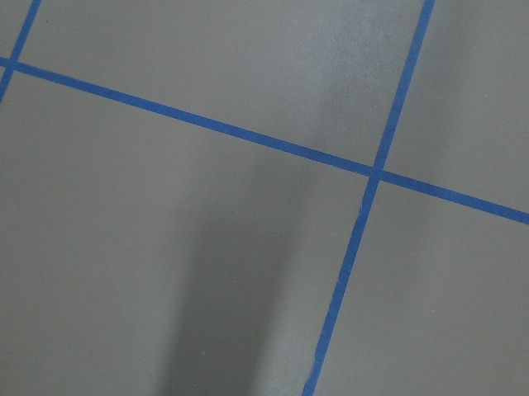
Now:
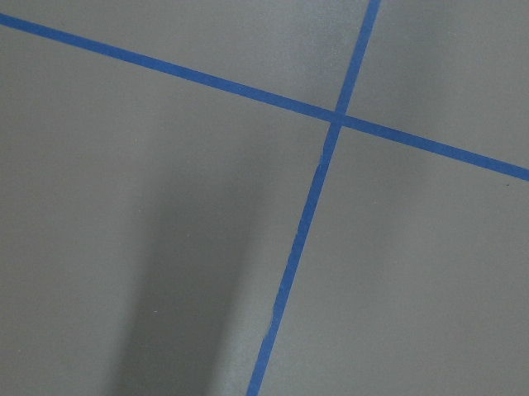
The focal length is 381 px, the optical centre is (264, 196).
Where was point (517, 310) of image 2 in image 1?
[475, 345]
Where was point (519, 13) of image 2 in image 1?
[472, 82]
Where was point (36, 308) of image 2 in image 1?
[27, 352]
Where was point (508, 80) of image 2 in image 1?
[464, 140]
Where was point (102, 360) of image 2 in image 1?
out of view
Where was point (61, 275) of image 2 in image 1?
[52, 320]
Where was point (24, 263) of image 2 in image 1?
[15, 309]
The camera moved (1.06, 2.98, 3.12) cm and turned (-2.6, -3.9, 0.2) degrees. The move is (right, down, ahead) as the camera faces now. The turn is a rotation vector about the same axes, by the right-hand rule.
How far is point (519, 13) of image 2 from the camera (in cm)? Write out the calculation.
Same point in image 1: (472, 82)
Lens distortion: small
Without the rotation = (472, 82) rotated by (2.6, 3.9, -0.2) degrees = (510, 57)
Shift in y = 57 − 13 = 44 px
Pixels from centre = 57 − 196 = -139 px
Depth = (focal length × move down − pixels from centre × move ahead) / shift = (381 × 2.98 − (-139) × 3.12) / 44 = (1135.38 − (-433.68)) / 44 = 1569.06 / 44 = 35.7 cm
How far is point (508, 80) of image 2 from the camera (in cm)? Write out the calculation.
Same point in image 1: (464, 140)
Lens distortion: small
Without the rotation = (464, 140) rotated by (2.6, 3.9, -0.2) degrees = (500, 119)
Shift in y = 119 − 80 = 39 px
Pixels from centre = 119 − 196 = -77 px
Depth = (focal length × move down − pixels from centre × move ahead) / shift = (381 × 2.98 − (-77) × 3.12) / 39 = (1135.38 − (-240.24)) / 39 = 1375.62 / 39 = 35.3 cm
